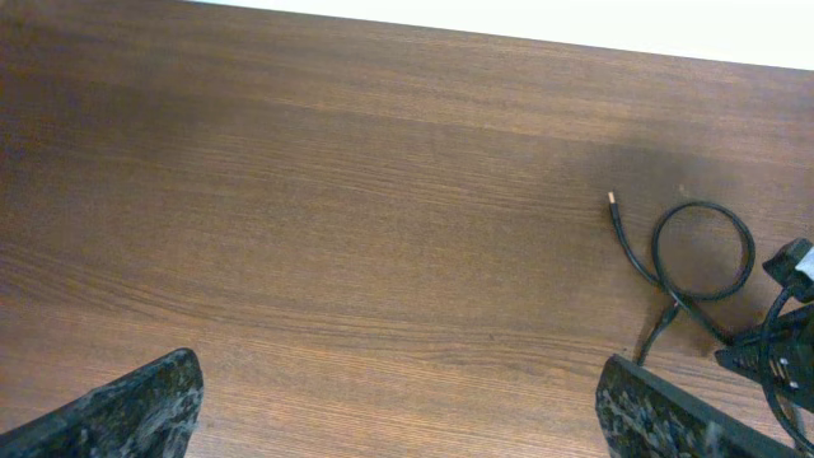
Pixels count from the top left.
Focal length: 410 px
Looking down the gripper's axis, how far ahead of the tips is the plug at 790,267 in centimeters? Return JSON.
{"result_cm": 20.6}
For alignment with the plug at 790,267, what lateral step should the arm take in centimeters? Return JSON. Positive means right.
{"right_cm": 30.2}
